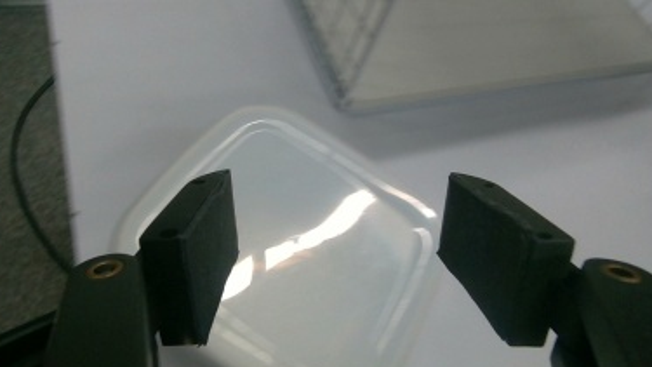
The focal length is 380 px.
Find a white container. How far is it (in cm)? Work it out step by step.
Pixel: (334, 279)
Edge pixels: (214, 360), (359, 161)
Size in pixels = sqrt((359 - 214)^2 + (360 - 161)^2) = 246 px
Actual size ≈ 15.2 cm
Depth = focal length * actual size / size in pixels = 380 * 15.2 / 246 = 23.5 cm
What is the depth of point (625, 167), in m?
0.326
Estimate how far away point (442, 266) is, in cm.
24.0
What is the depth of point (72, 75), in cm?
23.1
